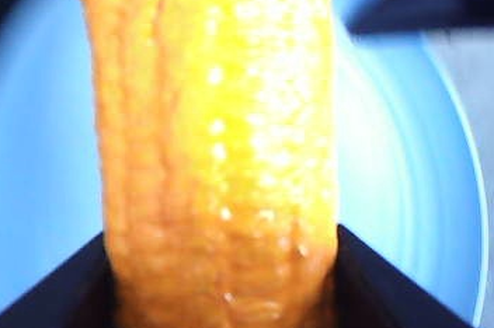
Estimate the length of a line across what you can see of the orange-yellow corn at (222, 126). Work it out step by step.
Real size ≈ 3.7 cm
Edge pixels: (98, 139), (333, 116)
Size in the image = √((333 − 98)² + (139 − 116)²) = 236 px
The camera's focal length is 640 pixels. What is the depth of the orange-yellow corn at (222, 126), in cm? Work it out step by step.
Distance from the camera = focal length × real size ÷ size in the image = 640 × 3.7 ÷ 236 = 10.0 cm
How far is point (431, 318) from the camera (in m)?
0.086
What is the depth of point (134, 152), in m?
0.094
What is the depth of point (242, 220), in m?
0.091
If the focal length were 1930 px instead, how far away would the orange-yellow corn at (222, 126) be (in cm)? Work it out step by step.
Distance from the camera = focal length × real size ÷ size in the image = 1930 × 3.7 ÷ 236 = 30.3 cm
